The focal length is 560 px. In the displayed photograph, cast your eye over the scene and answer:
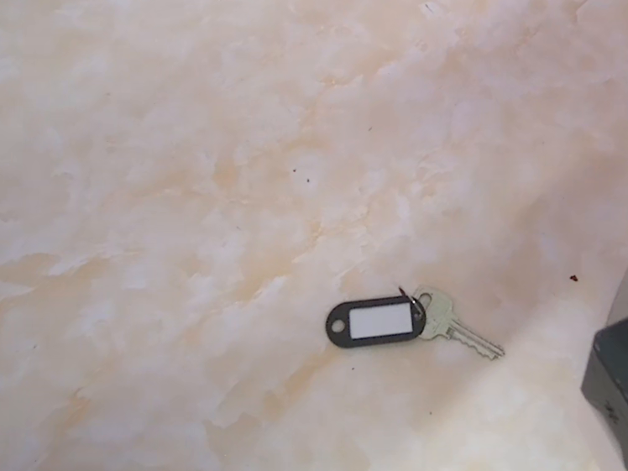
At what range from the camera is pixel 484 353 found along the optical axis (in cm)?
26.7

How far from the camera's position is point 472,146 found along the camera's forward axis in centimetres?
32.2

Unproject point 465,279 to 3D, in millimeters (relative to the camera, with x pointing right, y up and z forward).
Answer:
(79, -22, 286)

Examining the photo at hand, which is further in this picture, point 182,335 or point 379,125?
point 379,125

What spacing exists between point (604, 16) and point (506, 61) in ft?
0.28

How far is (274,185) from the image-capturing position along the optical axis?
326 millimetres

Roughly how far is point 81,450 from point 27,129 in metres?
0.17

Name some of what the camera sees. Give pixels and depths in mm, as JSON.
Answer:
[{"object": "black-tagged key", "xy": [399, 323], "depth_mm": 278}, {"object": "counter", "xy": [138, 144], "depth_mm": 348}]

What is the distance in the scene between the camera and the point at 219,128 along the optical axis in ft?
1.14

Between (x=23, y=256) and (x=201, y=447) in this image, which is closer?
(x=201, y=447)

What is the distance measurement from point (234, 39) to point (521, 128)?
0.18m

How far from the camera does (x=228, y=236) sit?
1.035 feet

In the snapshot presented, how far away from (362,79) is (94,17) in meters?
0.16

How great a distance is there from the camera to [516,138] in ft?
1.05

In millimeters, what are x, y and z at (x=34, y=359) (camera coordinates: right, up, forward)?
(-117, -53, 300)

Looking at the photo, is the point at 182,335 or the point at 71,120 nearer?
the point at 182,335

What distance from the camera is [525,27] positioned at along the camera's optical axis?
36.0 cm

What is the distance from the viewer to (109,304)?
1.008ft
